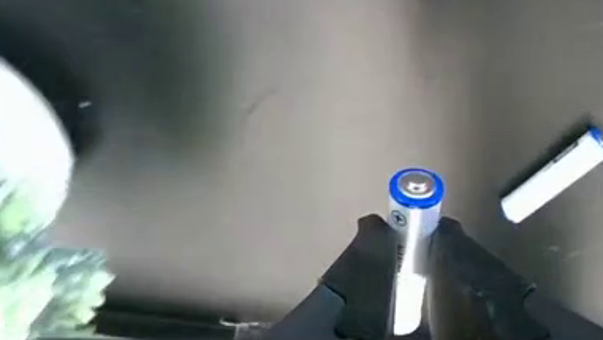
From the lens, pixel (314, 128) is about 7.4 inches away.
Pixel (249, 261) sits 9.7 inches from the camera.
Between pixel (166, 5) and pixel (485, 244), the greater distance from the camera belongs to pixel (485, 244).
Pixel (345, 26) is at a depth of 6.3 inches.
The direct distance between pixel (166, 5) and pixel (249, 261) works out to 4.9 inches.
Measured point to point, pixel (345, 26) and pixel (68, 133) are 4.8 inches apart.
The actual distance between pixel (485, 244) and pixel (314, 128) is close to 3.5 inches.
